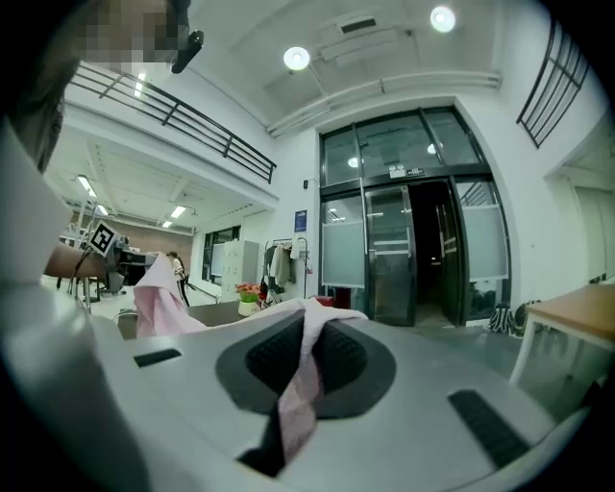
The spot at pixel column 397, row 159 has a depth from the camera of 2.44 metres.
Between the spot at pixel column 266, row 294 and the spot at pixel column 232, row 171, the distance is 2.41 metres.
Between the spot at pixel column 307, row 135 and the spot at pixel column 232, row 171, the one lying at greater depth is the spot at pixel column 307, row 135.
The range from the camera to the spot at pixel column 271, row 110 is 3.06 metres.
The camera's distance to the spot at pixel column 207, row 300 is greater than its distance to the spot at pixel column 242, row 310 by 3.27 metres.
Measured point to point, the spot at pixel column 307, row 135 and the spot at pixel column 207, row 300 are 5.78 metres apart.
Relative to the camera, the spot at pixel column 266, row 294 sits at a depth of 2.69 metres.
